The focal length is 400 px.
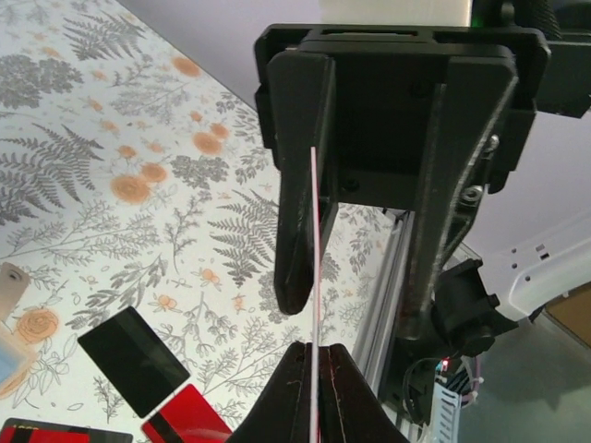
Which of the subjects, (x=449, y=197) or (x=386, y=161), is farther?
(x=386, y=161)

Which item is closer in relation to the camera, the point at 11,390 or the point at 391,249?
the point at 11,390

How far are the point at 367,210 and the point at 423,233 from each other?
0.58 meters

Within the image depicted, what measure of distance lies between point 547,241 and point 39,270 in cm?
47.4

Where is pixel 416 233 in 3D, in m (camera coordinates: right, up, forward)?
(0.030, -0.003, 0.099)

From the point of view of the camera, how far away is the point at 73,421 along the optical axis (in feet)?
0.98

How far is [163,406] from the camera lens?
1.100 ft

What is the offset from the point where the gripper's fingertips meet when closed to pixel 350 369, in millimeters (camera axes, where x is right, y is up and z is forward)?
(5, 6, -20)

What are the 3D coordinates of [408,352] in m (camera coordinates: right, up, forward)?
(0.140, -0.162, 0.489)

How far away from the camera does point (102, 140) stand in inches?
18.55

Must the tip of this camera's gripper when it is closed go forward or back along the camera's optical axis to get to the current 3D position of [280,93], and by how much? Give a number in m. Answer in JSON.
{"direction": "forward", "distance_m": 0.026}

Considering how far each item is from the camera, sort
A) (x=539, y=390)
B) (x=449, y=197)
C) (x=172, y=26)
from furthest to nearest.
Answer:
(x=172, y=26)
(x=539, y=390)
(x=449, y=197)

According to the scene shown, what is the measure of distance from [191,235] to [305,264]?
36.6 cm

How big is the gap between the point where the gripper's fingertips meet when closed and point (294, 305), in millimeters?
17

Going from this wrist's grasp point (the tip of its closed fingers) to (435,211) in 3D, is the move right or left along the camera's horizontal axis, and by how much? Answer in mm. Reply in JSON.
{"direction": "right", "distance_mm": 30}

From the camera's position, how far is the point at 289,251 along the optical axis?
103 millimetres

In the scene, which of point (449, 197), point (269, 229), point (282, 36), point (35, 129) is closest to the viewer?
point (449, 197)

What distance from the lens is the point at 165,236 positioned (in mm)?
437

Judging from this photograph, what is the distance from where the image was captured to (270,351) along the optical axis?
1.373ft

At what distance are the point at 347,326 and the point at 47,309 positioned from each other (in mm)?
318

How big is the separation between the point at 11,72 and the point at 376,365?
21.19 inches

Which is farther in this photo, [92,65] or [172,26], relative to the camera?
[172,26]

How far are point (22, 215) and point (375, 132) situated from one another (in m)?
0.36

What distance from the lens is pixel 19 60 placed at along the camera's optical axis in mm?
478

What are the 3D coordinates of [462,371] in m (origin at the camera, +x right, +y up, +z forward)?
(0.228, -0.205, 0.535)

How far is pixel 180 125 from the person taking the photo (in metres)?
0.56

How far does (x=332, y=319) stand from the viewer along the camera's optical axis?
0.49 metres
